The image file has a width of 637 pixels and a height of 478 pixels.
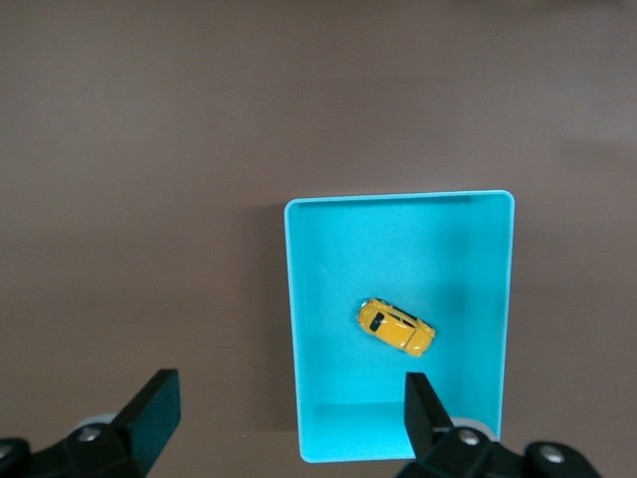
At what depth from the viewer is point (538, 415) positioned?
56.2 cm

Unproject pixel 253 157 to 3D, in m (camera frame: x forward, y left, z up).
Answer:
(0.488, 0.086, 0.105)

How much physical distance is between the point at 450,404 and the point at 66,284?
56.3 centimetres

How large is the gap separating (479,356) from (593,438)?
26.5 centimetres

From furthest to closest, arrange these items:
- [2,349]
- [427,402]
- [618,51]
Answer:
1. [2,349]
2. [618,51]
3. [427,402]

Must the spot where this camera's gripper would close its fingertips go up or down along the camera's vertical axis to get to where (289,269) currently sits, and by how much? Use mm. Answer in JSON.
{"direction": "up", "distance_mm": 29}

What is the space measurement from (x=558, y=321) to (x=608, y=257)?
0.107m

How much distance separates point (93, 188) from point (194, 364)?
0.274 metres

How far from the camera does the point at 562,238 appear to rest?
0.510 metres

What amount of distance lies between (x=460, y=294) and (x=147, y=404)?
47.2 cm

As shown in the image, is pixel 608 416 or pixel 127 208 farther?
pixel 608 416

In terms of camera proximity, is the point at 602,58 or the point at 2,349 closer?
the point at 602,58

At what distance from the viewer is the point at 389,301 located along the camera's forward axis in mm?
527

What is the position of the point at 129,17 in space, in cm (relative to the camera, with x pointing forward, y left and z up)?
(45.4, 22.8, 26.6)

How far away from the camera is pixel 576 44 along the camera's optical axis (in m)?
0.463

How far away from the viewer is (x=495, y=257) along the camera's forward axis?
17.19 inches

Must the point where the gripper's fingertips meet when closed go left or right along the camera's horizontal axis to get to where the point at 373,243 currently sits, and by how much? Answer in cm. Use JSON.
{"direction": "right", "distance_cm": 8.1}

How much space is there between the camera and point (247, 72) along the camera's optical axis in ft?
1.533

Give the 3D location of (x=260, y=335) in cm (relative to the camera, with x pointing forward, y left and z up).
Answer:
(53.5, 8.4, -13.1)

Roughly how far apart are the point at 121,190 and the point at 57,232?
107 millimetres

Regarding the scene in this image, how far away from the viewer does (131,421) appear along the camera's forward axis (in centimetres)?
11.3

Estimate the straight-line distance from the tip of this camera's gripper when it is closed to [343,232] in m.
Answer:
0.354

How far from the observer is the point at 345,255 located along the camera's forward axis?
514mm

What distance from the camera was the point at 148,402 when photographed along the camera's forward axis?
12.3 centimetres

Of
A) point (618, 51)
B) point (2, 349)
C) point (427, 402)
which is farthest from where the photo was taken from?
point (2, 349)

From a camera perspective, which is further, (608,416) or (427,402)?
(608,416)

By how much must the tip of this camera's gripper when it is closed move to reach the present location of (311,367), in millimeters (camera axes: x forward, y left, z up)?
(382, 3, -121)
